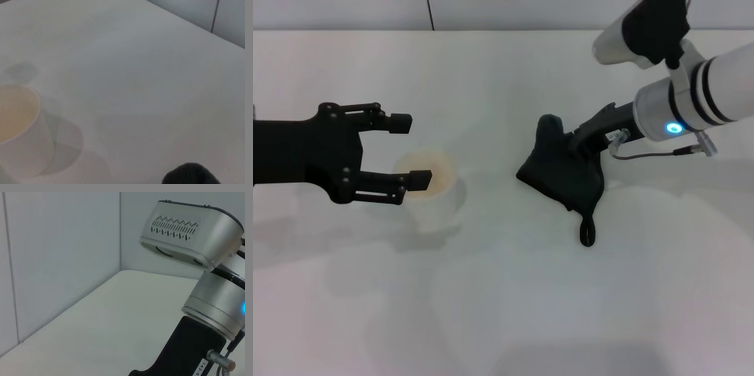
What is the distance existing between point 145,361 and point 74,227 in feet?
0.945

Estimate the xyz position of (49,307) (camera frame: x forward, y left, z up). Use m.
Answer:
(0.739, 0.124, -0.039)

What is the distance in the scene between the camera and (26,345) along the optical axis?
0.669 m

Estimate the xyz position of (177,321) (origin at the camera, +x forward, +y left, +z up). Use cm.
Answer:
(75.3, -9.6, -6.7)

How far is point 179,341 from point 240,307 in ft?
0.208

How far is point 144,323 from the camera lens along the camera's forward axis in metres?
0.744

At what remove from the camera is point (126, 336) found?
69.9 centimetres

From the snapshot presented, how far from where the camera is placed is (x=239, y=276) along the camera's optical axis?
384mm

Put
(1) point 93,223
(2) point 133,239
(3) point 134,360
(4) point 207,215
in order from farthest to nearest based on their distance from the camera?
(2) point 133,239, (1) point 93,223, (3) point 134,360, (4) point 207,215

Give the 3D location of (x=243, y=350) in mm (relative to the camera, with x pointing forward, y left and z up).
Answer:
(664, -188, -104)

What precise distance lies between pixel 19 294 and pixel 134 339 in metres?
0.190

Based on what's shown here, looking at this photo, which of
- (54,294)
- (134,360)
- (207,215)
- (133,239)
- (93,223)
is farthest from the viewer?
(133,239)

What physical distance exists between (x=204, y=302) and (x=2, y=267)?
0.332m

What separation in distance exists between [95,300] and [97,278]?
7.9 centimetres

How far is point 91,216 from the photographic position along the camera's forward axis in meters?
0.833

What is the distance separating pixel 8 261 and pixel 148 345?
0.245 meters

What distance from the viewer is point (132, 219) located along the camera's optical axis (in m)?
0.955

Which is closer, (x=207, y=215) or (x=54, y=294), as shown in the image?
(x=207, y=215)

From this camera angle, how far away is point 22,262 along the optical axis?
0.652m

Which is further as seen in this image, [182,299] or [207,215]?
[182,299]

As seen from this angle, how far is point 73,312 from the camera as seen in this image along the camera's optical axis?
2.583 feet

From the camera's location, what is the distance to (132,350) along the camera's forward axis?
25.90 inches

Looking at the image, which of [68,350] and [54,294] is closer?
[68,350]
